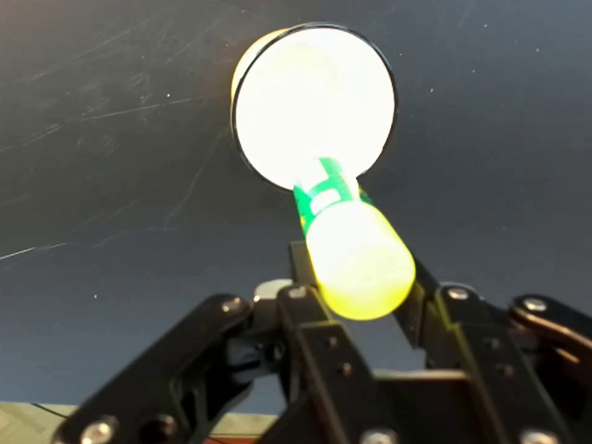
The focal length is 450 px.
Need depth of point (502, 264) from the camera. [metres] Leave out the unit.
0.428
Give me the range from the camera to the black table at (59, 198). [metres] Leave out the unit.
0.323
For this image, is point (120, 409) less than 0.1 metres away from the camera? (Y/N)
Y
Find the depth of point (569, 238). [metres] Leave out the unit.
0.429
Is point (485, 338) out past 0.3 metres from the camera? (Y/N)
N
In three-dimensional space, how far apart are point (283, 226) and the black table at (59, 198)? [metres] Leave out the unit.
0.171
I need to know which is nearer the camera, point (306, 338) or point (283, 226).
point (306, 338)
